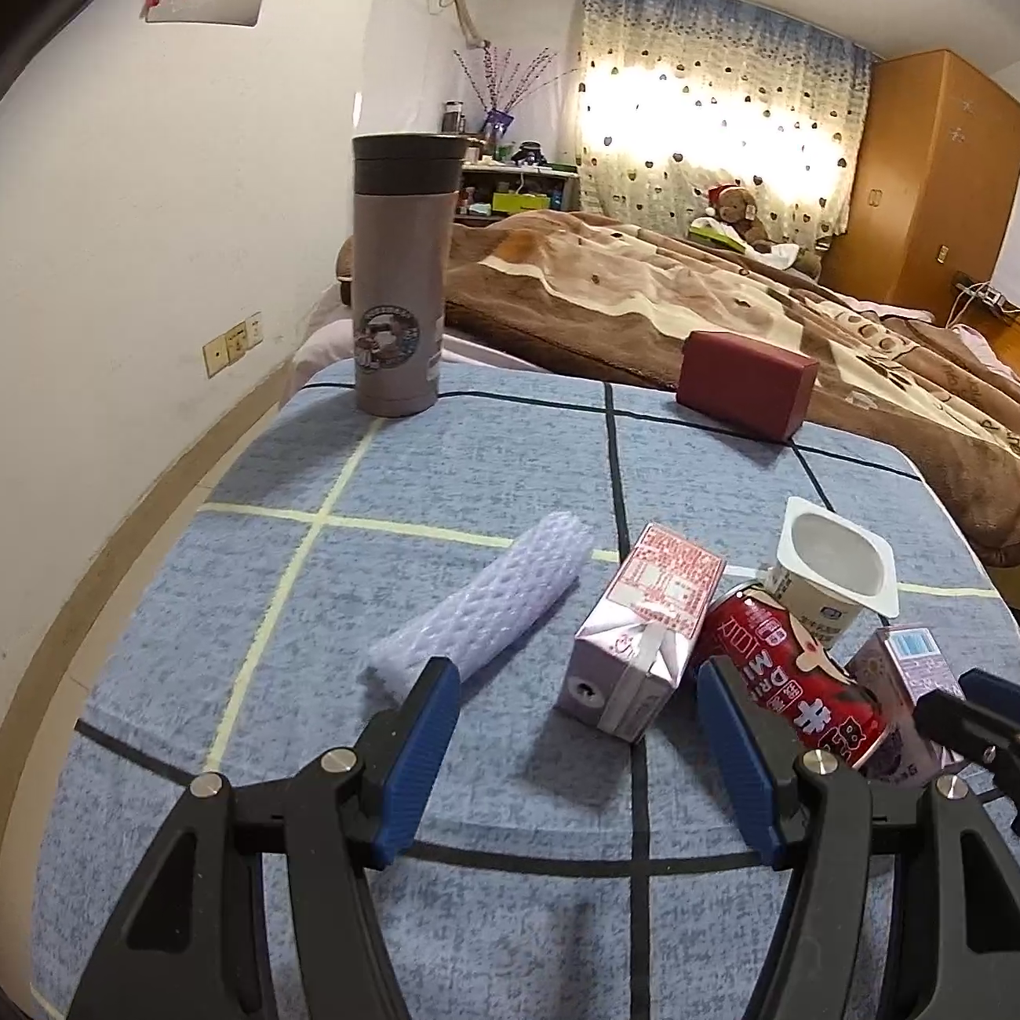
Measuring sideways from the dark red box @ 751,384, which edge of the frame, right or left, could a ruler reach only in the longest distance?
left
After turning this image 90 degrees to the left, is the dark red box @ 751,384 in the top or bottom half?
top
